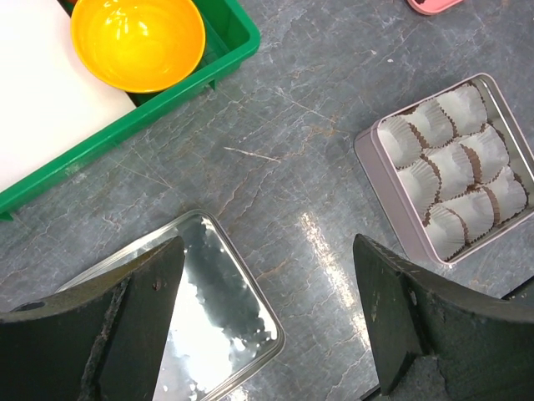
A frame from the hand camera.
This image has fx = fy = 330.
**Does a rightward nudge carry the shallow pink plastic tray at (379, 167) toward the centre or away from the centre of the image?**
Away from the centre

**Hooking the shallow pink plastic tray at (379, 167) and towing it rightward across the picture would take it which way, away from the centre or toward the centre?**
Away from the centre

